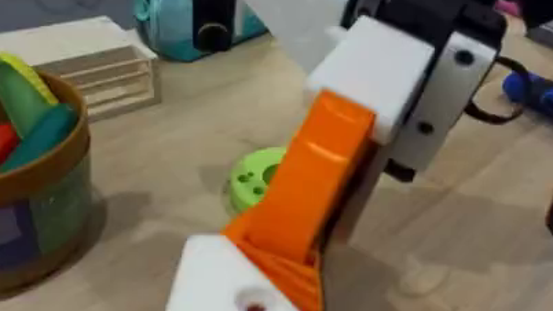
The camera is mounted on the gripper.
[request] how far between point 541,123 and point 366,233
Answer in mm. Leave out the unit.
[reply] 313
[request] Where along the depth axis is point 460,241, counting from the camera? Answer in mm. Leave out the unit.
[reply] 405
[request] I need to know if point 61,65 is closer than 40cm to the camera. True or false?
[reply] False.
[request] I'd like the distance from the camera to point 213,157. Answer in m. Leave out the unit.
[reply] 0.470
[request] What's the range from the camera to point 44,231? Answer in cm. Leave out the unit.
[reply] 31.6
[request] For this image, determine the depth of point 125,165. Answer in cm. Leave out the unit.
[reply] 45.0
